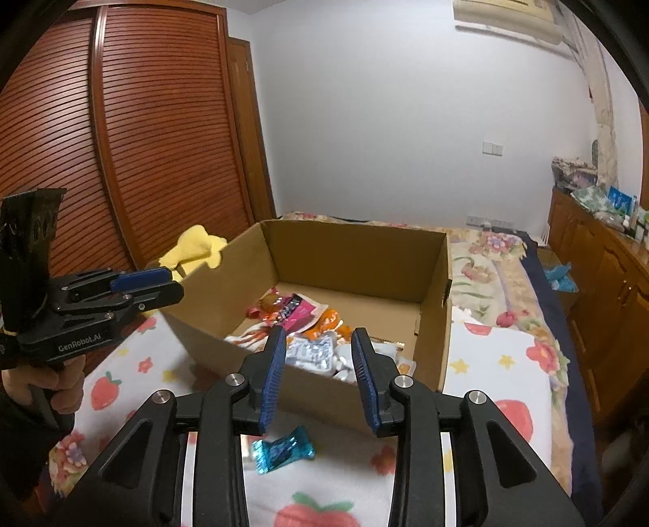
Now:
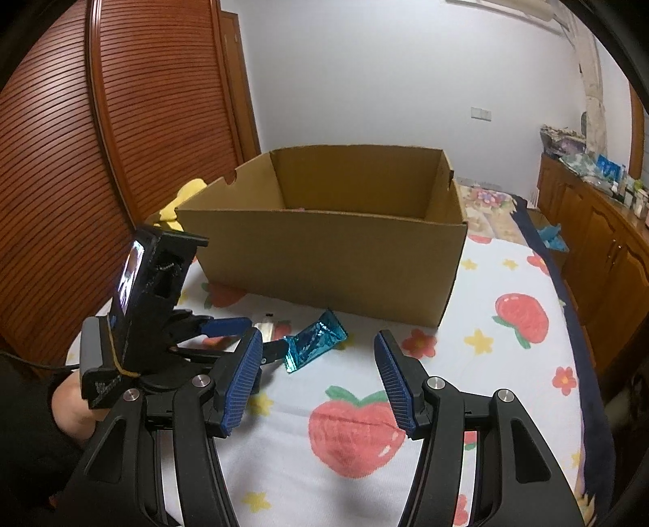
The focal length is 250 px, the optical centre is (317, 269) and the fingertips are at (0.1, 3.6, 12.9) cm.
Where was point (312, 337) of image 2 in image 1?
[283, 449]
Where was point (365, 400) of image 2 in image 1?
[325, 507]
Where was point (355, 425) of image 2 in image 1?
[314, 526]
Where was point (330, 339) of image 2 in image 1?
[300, 453]
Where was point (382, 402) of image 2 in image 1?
[341, 511]
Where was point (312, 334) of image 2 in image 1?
[283, 447]
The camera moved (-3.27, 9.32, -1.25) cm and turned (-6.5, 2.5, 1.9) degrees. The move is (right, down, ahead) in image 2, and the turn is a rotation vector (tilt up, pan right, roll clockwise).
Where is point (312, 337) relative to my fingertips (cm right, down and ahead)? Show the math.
Match in image 1: (283, 449)
Lens distortion: too large to triangulate
Estimated depth ≈ 23.2 cm
Right of the camera ≈ -0.4 cm
Down from the camera ≈ 6.5 cm
From the fingertips = (right, down, depth) - fingertips = (-0.4, 6.5, 23.2) - (0.1, 3.6, 12.9) = (-0.5, 2.9, 10.3) cm
Would closing now pinch that exact spot? no
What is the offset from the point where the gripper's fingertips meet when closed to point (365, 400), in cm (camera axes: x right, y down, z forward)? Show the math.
Match in image 1: (325, 507)
Lens distortion: too large to triangulate
Estimated depth ≈ 19.0 cm
Right of the camera ≈ 4.1 cm
Down from the camera ≈ 11.2 cm
From the fingertips = (right, down, depth) - fingertips = (4.1, 11.2, 19.0) - (0.1, 3.6, 12.9) = (4.0, 7.6, 6.1) cm
Would closing now pinch that exact spot? no
